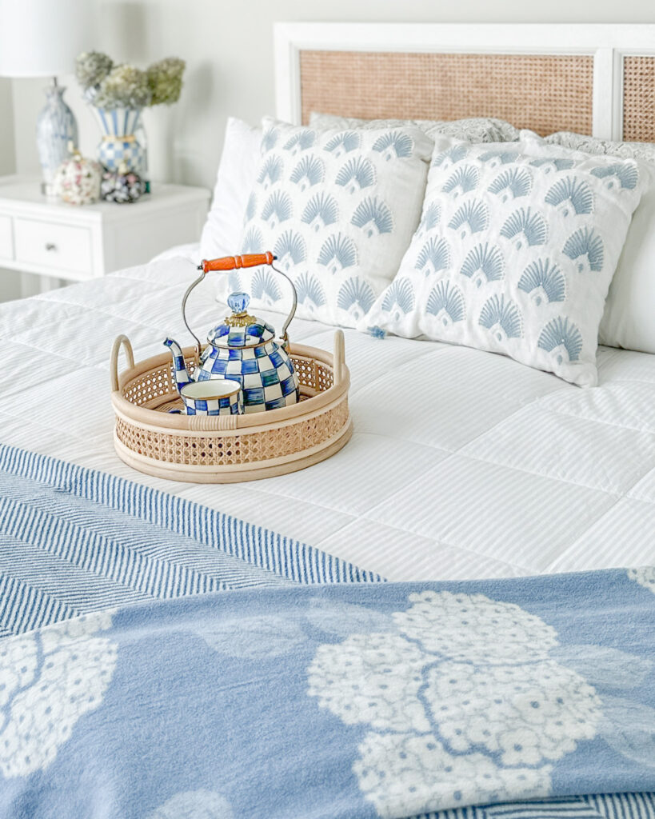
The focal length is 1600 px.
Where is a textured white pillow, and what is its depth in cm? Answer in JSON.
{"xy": [517, 252], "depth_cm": 301.7}
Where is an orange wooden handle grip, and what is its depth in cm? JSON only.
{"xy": [237, 261], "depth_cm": 272.9}
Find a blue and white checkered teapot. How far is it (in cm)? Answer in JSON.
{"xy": [242, 345], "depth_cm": 263.9}
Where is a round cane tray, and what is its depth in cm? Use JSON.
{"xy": [229, 433], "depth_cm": 255.1}
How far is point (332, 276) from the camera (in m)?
3.281
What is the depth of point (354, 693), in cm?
198.9
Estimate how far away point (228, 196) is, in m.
3.762
